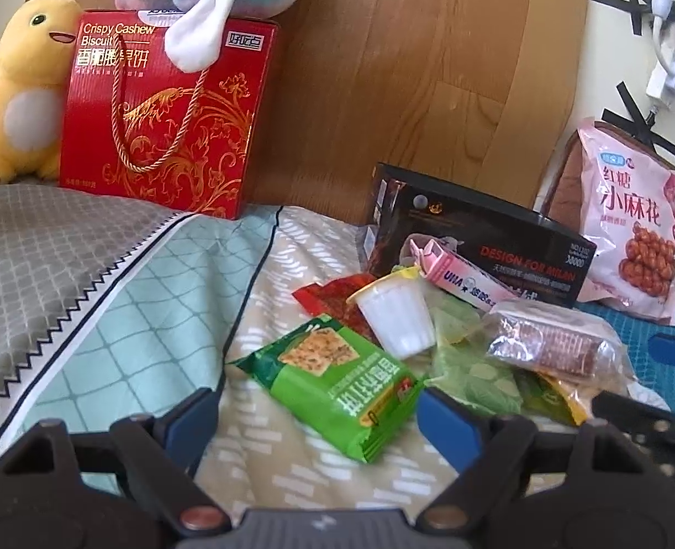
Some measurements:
Now find how far the spot at pixel (414, 388) is from the spot at pixel (344, 480). Measure in centimeters.
about 6.2 cm

Hey, which is nearer the camera, the spot at pixel (239, 51) or the spot at pixel (646, 138)?
the spot at pixel (239, 51)

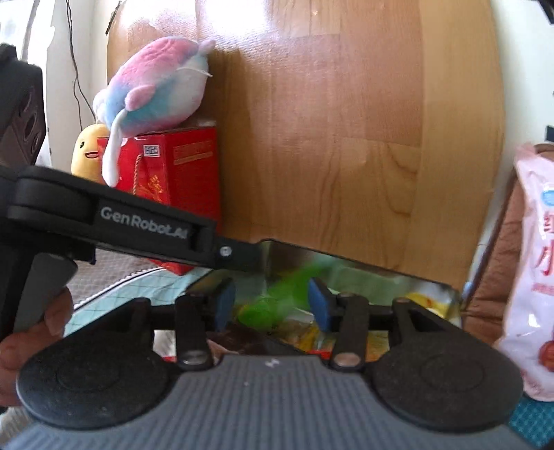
Now find how far the spot at pixel (371, 19) is from the spot at pixel (400, 249). Measure in centimeters.
about 26.6 cm

Hey, which is nearer the camera, the spot at pixel (67, 118) or the spot at pixel (312, 435)?
the spot at pixel (312, 435)

